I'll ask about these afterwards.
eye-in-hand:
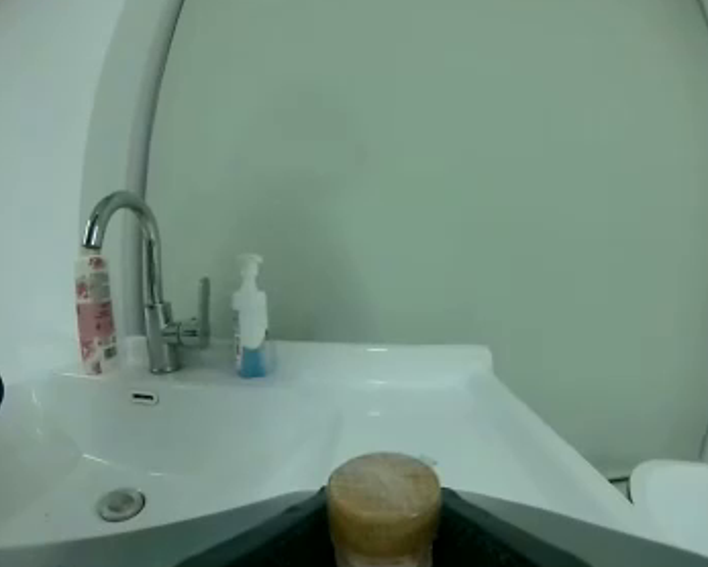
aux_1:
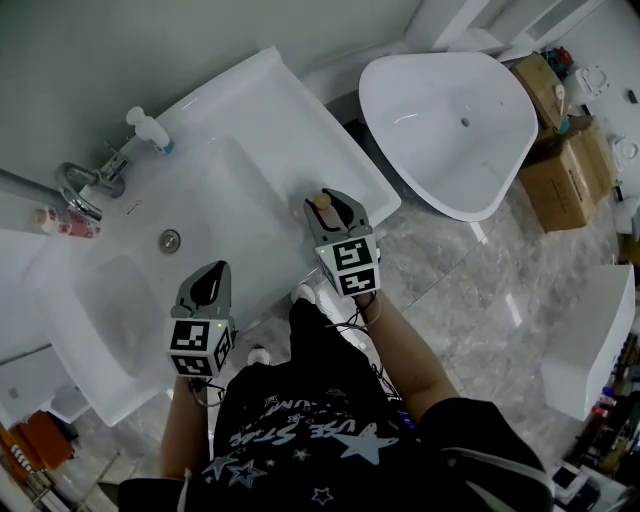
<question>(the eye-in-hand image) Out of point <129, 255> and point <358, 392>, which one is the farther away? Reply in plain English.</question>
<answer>That's point <129, 255>.</answer>
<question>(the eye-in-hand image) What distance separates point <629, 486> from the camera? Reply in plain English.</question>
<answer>Depth: 310 millimeters.</answer>
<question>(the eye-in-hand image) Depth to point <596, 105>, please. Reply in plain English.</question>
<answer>Depth: 531 millimeters.</answer>
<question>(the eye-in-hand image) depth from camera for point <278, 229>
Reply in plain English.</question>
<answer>It's about 628 millimeters away.</answer>
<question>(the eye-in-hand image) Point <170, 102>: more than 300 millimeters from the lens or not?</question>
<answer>yes</answer>
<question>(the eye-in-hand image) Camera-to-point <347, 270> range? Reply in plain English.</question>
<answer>Maybe 607 millimeters.</answer>
